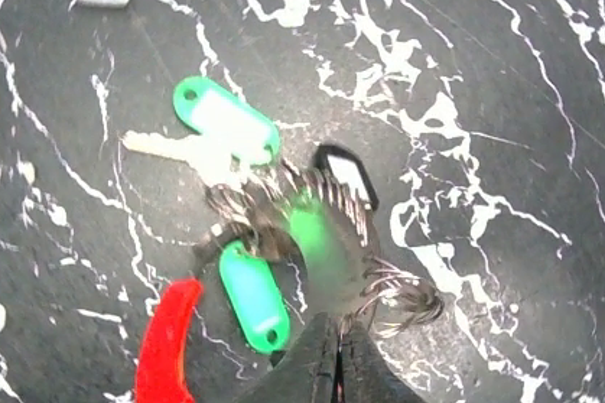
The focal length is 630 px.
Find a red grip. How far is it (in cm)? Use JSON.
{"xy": [162, 395], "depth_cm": 25.0}
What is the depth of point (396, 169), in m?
0.29
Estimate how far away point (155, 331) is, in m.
0.25
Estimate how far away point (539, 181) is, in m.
0.30
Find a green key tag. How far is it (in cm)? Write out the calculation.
Pixel: (212, 110)
Edge pixels: (176, 86), (276, 155)
Span in the image = √((276 - 176)² + (155 - 86)²) = 121 px
Physical span ≈ 5.1 cm
Distance = focal length × physical span / span in the image = 630 × 5.1 / 121 = 26.6 cm
